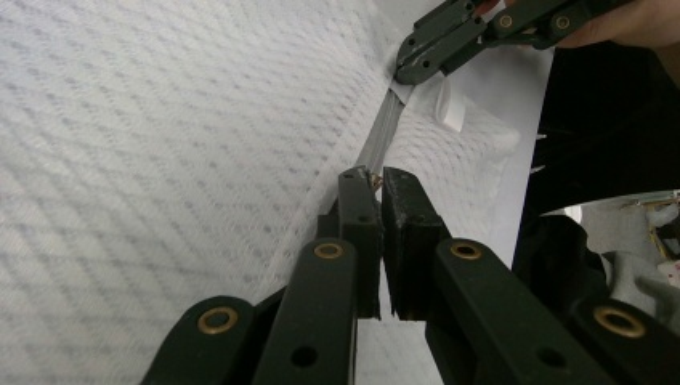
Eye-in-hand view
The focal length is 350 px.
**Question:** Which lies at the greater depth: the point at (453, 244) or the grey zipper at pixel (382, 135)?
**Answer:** grey zipper at pixel (382, 135)

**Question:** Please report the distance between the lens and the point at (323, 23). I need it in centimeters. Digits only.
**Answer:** 14.9

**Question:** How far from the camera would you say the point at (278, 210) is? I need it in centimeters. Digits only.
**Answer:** 12.3

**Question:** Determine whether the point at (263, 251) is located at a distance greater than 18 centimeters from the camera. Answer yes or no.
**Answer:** No.

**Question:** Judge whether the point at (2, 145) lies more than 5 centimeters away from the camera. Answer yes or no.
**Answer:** Yes.

